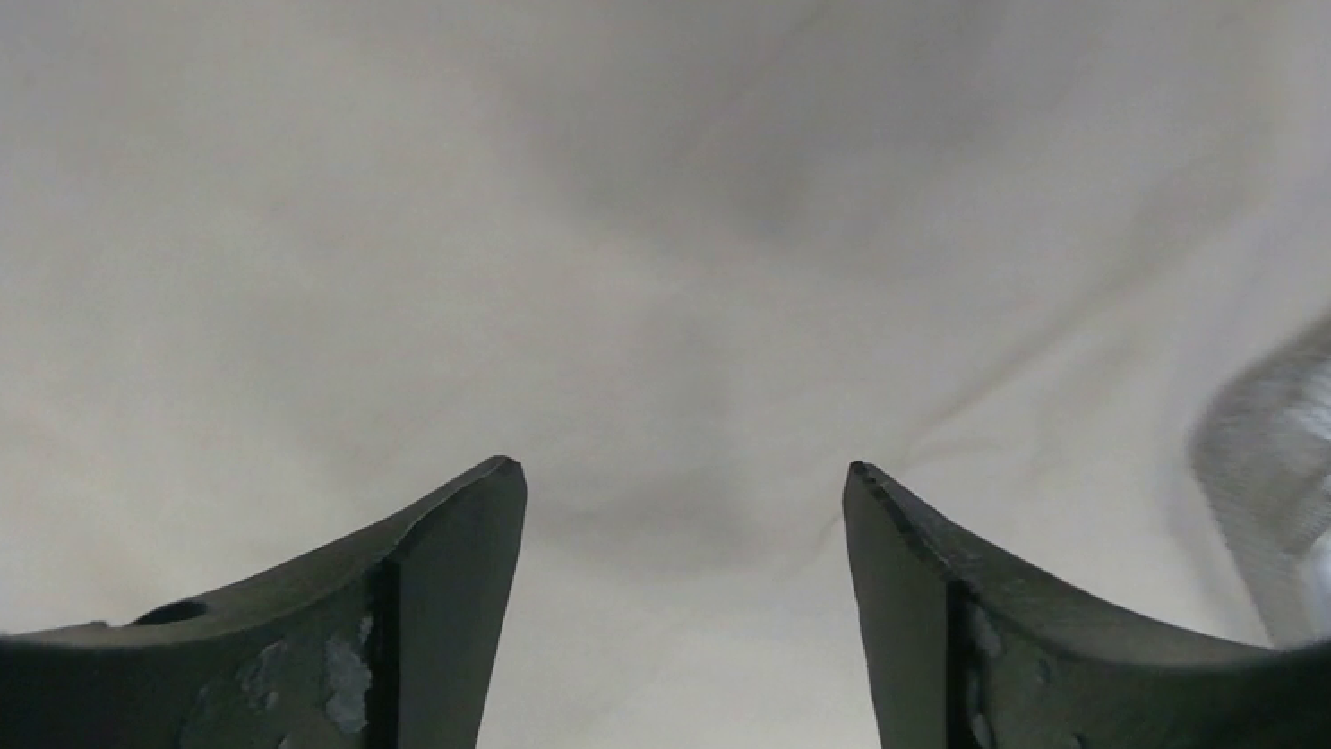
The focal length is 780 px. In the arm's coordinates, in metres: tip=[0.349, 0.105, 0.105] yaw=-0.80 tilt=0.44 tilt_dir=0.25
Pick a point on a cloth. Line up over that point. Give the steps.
Cloth: pixel (690, 224)
Spot straight below the gripper: (622, 294)
Gap right in the image ≈ 0.021 m
Gap up in the image ≈ 0.020 m
Image right, in the arm's axes = (cos(yaw), sin(yaw)) = (cos(-0.80), sin(-0.80)) = (0.697, -0.717)
Image up, in the arm's axes = (-sin(yaw), cos(yaw)) = (0.717, 0.697)
Move = gap right · image right + gap up · image up = 0.021 · (0.697, -0.717) + 0.020 · (0.717, 0.697) = (0.029, -0.001) m
Target = tip + move = (0.349, 0.105) + (0.029, -0.001) = (0.378, 0.104) m
Distance to move = √(0.029² + (-0.001)²) = 0.029 m
Lined up before moving (within 0.02 m)? 0.029 ≥ 0.02, so no
